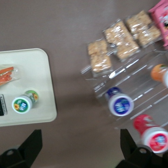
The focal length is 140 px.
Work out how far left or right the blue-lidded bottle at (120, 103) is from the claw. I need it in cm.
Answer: Right: 7.9 centimeters.
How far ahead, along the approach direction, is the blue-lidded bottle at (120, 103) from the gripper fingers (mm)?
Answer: 165 millimeters.
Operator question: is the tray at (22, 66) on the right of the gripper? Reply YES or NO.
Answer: NO.
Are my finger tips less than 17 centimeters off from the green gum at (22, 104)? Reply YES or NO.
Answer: NO.
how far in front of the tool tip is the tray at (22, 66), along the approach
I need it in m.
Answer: 0.312 meters.
